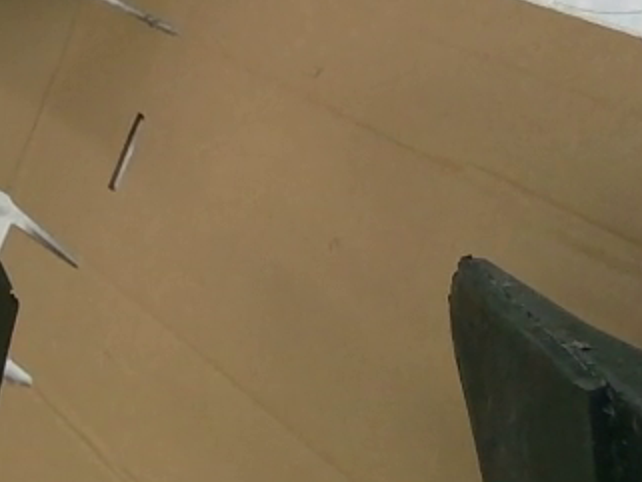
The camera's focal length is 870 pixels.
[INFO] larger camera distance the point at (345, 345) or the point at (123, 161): the point at (123, 161)
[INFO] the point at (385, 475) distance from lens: 0.240 m
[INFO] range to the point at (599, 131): 0.214 m
